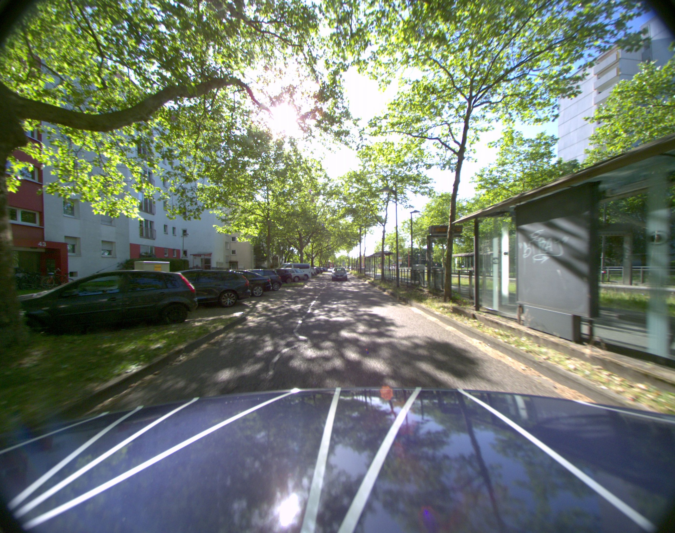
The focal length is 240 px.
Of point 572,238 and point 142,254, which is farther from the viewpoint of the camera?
point 142,254

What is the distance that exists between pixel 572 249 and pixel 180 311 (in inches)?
327

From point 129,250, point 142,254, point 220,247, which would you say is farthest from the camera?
point 220,247

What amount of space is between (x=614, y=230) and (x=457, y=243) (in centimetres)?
5872

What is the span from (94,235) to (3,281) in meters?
21.2

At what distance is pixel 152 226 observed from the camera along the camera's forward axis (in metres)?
26.1

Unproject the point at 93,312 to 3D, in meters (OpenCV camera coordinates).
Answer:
(-5.40, 0.96, 5.22)

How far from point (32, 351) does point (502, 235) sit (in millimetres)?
9217

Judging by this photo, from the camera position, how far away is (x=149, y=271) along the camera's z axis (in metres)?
13.2

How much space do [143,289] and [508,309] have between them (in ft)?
29.6

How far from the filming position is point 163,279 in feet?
20.4

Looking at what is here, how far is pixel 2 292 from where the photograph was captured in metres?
3.52

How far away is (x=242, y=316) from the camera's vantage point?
8.14 m

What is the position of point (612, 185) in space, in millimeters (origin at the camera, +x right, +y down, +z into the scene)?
(4493, -1374, 3898)

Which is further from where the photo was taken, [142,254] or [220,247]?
[220,247]

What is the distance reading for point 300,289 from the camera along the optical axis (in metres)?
18.3

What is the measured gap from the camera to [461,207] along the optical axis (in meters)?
31.7

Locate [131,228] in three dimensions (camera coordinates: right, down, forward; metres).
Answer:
(-20.04, -3.95, 22.90)

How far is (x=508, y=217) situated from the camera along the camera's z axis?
5.73 metres

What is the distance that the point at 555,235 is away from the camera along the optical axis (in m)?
3.66

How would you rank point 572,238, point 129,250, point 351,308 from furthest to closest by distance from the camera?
1. point 129,250
2. point 351,308
3. point 572,238

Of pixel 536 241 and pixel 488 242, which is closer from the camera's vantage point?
pixel 536 241

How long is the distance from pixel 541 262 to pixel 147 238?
32053mm
